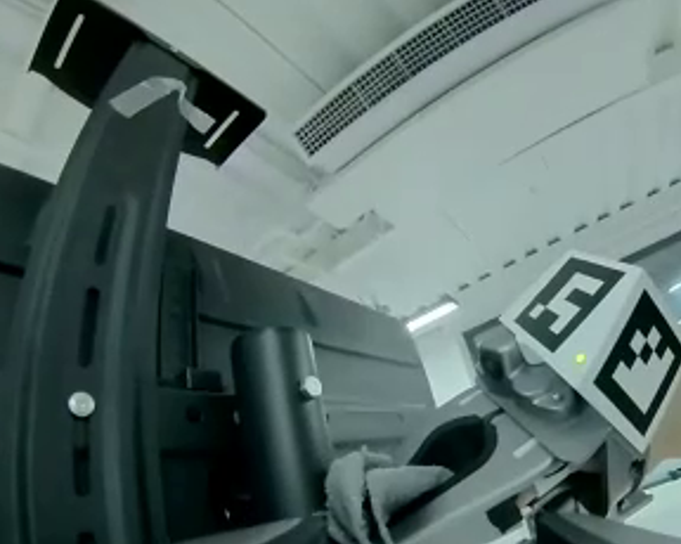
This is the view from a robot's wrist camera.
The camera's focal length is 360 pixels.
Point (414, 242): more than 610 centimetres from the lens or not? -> No
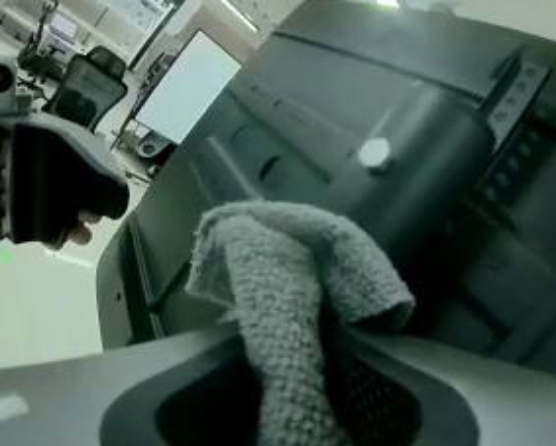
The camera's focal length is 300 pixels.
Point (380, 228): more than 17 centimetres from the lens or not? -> No
